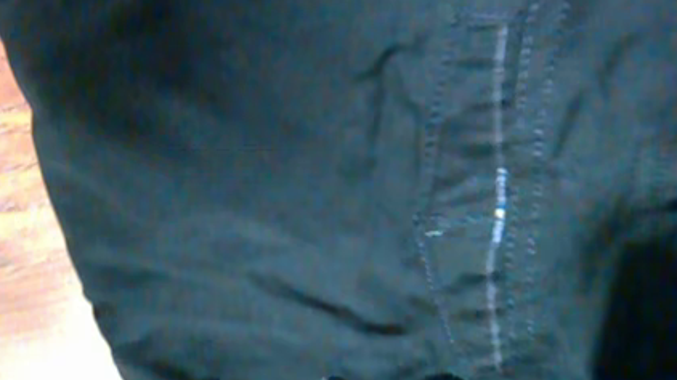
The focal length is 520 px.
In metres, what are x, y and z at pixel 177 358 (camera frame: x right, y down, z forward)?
(-0.064, 0.066, 0.196)

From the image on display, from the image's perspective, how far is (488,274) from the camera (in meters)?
0.219

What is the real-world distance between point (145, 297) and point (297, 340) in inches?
2.47

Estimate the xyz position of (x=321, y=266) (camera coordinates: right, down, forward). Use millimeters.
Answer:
(-7, 31, 207)

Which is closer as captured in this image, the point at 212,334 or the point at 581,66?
the point at 212,334

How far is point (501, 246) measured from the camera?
21.8cm

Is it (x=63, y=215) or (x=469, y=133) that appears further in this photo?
(x=469, y=133)

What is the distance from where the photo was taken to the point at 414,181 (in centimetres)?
21.0

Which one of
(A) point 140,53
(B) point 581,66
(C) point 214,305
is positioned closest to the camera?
(A) point 140,53

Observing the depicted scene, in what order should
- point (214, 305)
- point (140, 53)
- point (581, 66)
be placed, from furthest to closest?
point (581, 66), point (214, 305), point (140, 53)

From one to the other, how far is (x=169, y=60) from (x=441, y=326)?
0.150 metres

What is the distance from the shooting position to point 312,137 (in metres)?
0.197

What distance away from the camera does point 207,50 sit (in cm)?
18.2

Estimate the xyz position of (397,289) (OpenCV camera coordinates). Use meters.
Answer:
(0.023, 0.041, 0.214)

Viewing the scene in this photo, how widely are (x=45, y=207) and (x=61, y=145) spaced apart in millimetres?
24

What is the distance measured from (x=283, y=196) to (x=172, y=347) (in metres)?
0.073

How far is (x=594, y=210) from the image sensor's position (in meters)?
0.229

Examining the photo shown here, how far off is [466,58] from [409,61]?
2.2 centimetres

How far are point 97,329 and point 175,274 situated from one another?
40 millimetres

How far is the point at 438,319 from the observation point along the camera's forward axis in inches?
8.65

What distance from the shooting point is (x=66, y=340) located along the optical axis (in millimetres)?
190

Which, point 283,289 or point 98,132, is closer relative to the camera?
point 98,132

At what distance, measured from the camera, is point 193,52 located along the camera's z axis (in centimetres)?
18.1
